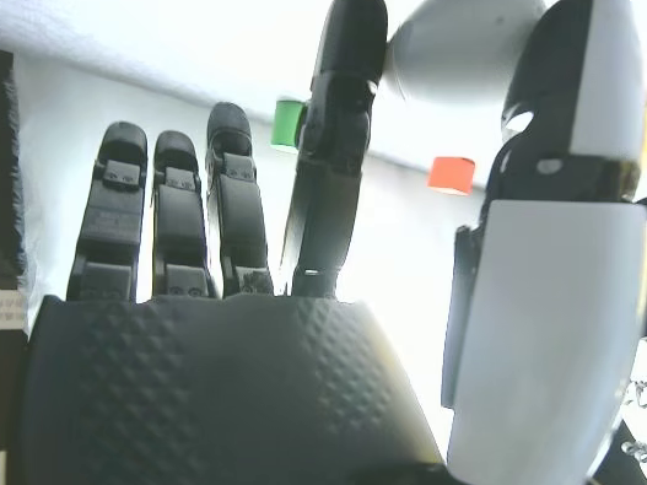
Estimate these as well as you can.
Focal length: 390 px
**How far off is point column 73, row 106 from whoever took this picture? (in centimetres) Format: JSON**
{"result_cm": 28.6}

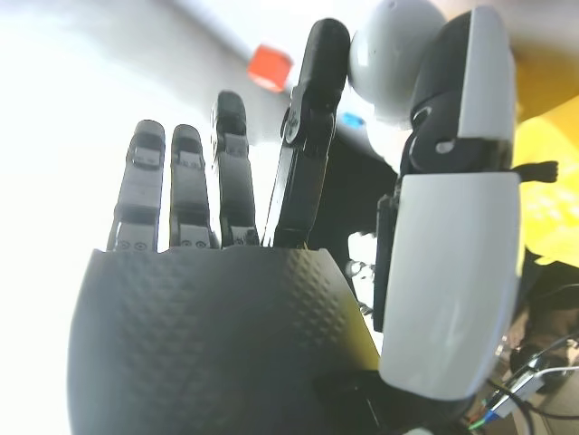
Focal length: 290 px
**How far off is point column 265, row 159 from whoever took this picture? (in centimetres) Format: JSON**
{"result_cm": 50.9}

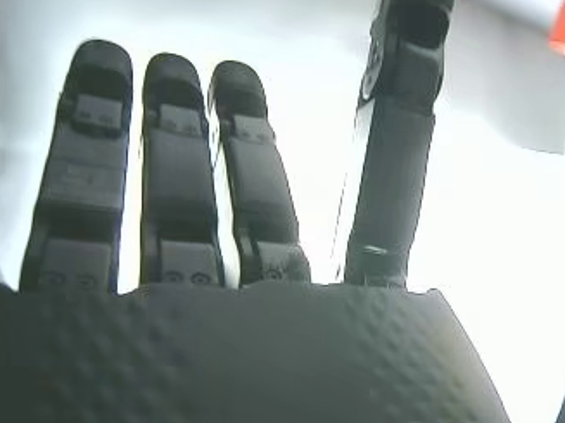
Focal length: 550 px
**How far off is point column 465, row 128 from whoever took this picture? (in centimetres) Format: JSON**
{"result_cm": 46.1}

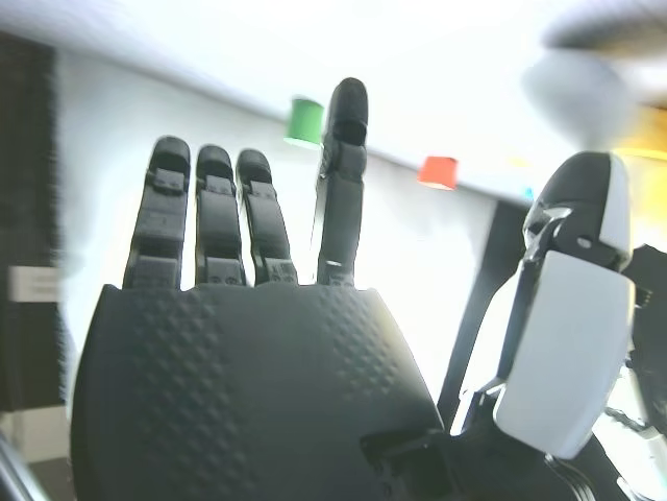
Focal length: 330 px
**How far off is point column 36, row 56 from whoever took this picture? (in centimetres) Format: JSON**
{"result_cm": 24.5}

